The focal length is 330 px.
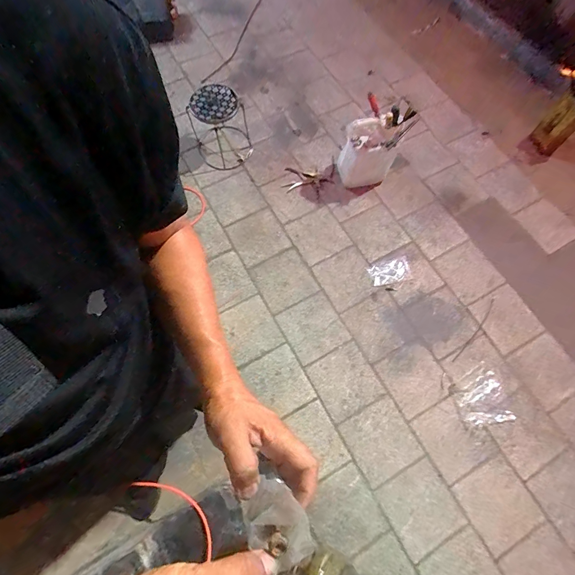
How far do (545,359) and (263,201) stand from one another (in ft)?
4.492

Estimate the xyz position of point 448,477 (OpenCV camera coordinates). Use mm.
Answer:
(585, 690, 1203)

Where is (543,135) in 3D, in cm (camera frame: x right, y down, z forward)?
(120.0, -71.5, 155.5)

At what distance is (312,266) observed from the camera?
58.49 inches

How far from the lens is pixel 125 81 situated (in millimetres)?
206

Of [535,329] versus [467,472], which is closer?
[467,472]

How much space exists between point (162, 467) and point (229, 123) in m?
1.517

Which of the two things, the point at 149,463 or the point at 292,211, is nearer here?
the point at 149,463

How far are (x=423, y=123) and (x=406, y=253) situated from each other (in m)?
0.844

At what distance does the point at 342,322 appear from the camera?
1.371 meters

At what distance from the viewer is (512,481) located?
3.868ft

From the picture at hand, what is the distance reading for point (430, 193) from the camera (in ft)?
5.450

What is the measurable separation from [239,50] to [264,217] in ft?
3.512

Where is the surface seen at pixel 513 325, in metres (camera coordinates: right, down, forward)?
(0.917, 0.154, 1.346)

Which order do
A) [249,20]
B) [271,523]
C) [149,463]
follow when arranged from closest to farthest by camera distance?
[271,523], [149,463], [249,20]

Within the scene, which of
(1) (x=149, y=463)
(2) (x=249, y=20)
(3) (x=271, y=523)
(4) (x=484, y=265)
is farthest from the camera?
(2) (x=249, y=20)

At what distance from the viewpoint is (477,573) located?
1108 mm

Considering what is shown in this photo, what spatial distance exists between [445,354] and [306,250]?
2.403 feet

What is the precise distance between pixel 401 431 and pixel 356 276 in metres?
0.642

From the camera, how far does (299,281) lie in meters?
1.488

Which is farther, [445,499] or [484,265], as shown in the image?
[484,265]

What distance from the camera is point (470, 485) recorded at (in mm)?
1186

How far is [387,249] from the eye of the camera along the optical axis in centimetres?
150.7
